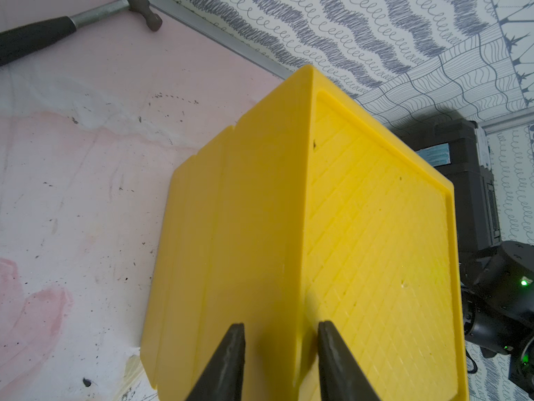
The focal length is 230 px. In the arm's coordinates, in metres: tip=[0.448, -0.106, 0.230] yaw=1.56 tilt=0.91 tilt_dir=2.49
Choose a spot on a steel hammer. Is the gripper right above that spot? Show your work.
Steel hammer: at (45, 31)
Spot straight below the gripper: (281, 336)
Gap right in the image: about -0.126 m
Gap up in the image: about 0.220 m
Image right, in the arm's axes = (cos(yaw), sin(yaw)) = (cos(1.56), sin(1.56)) = (0.011, 1.000)
Image up, in the arm's axes = (-sin(yaw), cos(yaw)) = (-1.000, 0.011)
Move = gap right * image right + gap up * image up = -0.126 * (0.011, 1.000) + 0.220 * (-1.000, 0.011) = (-0.221, -0.124) m
New position = tip + move = (0.448, -0.106) + (-0.221, -0.124) = (0.227, -0.230) m
Distance to move = sqrt((-0.221)^2 + (-0.124)^2) = 0.253 m
Lined up (within 0.02 m)? 0.253 >= 0.02, so no
